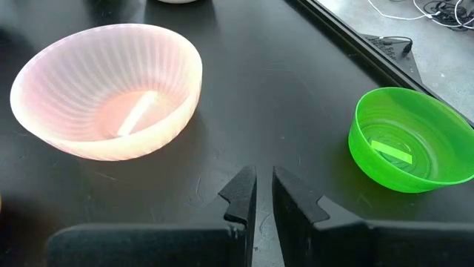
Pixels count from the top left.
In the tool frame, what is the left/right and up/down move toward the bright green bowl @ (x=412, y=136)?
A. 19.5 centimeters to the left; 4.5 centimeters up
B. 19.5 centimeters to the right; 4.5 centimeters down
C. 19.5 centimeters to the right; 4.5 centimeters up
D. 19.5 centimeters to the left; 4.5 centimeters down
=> B
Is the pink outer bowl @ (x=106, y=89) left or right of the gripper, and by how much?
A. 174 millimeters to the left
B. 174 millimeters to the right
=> A
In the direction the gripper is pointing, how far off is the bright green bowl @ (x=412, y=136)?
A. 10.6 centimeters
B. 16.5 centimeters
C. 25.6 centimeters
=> B
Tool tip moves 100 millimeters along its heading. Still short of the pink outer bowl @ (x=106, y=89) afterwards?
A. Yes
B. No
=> A
